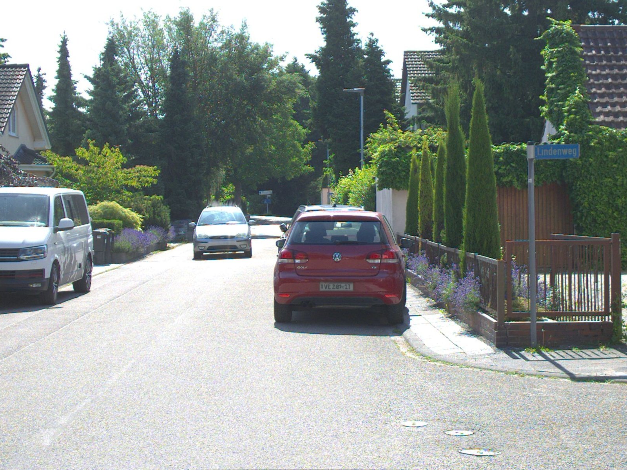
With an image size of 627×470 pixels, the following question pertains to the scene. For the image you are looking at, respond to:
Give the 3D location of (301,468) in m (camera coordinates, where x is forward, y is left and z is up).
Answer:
(8.04, 0.07, -1.39)

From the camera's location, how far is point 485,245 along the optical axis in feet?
56.4

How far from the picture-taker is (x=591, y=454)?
8470 millimetres

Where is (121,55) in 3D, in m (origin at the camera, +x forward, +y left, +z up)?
(62.05, 8.91, 8.25)

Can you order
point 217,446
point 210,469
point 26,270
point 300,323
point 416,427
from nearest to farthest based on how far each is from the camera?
point 210,469 < point 217,446 < point 416,427 < point 300,323 < point 26,270

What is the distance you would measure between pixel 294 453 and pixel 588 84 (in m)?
22.7

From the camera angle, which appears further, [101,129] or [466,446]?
[101,129]

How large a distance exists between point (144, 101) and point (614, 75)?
35.6 m

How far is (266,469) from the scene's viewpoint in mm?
7936

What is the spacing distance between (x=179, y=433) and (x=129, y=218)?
3343 cm

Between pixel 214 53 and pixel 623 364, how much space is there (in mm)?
54176

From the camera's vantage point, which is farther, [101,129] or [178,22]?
[178,22]

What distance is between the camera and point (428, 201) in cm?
2785

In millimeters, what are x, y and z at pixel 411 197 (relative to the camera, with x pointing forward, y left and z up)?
(29356, -2140, 822)

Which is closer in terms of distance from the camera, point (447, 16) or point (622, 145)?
point (622, 145)

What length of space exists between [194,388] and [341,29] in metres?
58.9

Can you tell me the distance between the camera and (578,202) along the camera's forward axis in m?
29.6

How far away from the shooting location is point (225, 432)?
9.18 metres

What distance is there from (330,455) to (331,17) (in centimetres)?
6214

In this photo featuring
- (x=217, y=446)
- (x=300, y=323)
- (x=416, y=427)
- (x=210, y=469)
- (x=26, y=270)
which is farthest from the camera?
(x=26, y=270)

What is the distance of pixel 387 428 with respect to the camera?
9527 mm

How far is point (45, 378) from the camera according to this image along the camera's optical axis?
1247 centimetres

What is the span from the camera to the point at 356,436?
9.24 m
